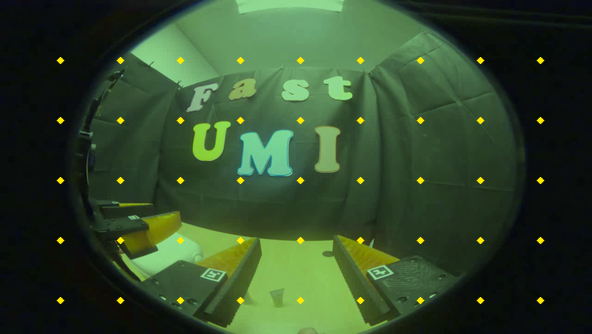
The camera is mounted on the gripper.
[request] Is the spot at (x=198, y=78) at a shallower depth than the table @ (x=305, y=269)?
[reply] nope
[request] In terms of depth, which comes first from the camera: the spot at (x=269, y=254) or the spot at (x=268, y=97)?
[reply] The closer one is the spot at (x=269, y=254).
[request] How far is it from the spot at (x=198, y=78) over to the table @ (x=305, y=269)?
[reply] Just about 211.5 cm.
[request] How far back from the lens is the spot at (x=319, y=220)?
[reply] I'd say 79.6 cm.
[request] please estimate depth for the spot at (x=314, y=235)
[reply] That's 79.0 cm.
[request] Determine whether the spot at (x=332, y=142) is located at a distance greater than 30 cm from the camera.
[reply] yep
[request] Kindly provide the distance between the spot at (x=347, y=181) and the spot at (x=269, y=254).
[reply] I'd say 60.0 cm.
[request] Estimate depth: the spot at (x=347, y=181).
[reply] Looks like 80.7 cm.
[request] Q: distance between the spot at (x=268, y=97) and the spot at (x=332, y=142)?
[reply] approx 54.5 cm
